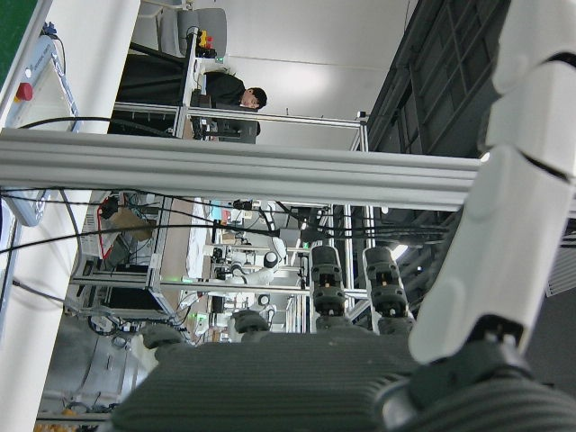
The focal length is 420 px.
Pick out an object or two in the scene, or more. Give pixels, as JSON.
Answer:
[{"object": "person", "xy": [235, 94]}]

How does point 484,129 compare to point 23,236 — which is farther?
point 23,236

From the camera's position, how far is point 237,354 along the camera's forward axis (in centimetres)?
12.2

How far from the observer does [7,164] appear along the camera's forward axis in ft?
1.49

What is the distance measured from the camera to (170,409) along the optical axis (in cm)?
9.9

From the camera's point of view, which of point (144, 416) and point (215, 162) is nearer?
point (144, 416)

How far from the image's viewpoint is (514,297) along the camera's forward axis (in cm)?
10.0

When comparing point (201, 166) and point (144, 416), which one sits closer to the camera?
point (144, 416)

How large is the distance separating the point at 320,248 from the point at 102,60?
118.0 centimetres

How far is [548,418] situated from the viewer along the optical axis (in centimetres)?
9.0

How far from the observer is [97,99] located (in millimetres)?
1201

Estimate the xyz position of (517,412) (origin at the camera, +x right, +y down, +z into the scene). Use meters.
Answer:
(0.048, 0.041, 0.088)

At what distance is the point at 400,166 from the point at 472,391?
0.42 metres

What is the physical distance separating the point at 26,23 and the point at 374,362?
40.2 centimetres

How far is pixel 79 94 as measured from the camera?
1.09m

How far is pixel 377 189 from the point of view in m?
0.48

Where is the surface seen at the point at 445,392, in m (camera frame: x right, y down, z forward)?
(0.038, 0.042, 0.102)

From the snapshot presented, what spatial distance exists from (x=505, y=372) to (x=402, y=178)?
0.41 m
